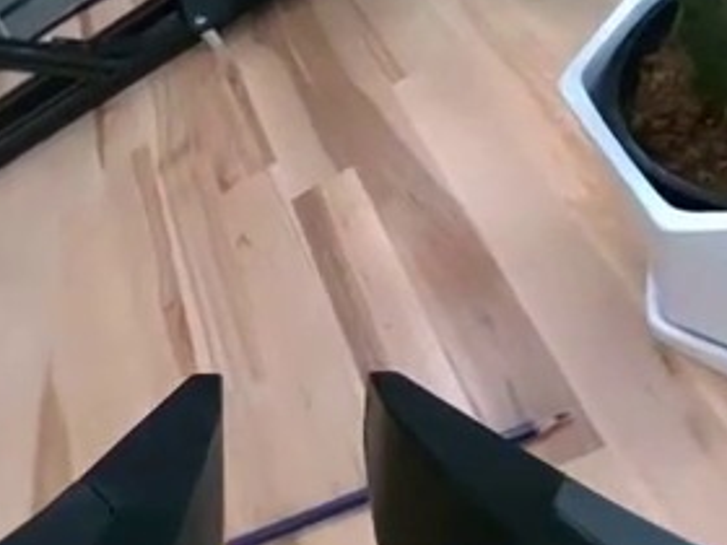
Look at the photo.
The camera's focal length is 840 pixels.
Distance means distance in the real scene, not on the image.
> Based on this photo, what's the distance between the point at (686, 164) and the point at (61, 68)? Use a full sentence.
The vector from the point at (686, 164) to the point at (61, 68) has a length of 51.4 cm.
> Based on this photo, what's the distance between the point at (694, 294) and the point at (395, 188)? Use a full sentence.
The vector from the point at (694, 294) to the point at (395, 188) has a length of 21.4 cm.
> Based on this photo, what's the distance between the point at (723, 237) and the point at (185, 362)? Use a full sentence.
The vector from the point at (723, 237) to the point at (185, 362) has a length of 31.5 cm.
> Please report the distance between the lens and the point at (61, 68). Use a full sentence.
The distance between the lens and the point at (61, 68) is 65.0 cm.
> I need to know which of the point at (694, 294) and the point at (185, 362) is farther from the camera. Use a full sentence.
In this photo, of the point at (694, 294) and the point at (185, 362), the more distant one is the point at (185, 362).
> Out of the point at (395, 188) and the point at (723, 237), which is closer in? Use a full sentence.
The point at (395, 188) and the point at (723, 237) differ in depth, and the closer of them is the point at (723, 237).
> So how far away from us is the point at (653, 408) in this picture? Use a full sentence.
The camera's distance to the point at (653, 408) comes out to 38.0 cm.
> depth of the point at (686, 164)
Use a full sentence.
From the viewpoint of this photo, the point at (686, 164) is 29.6 cm away.
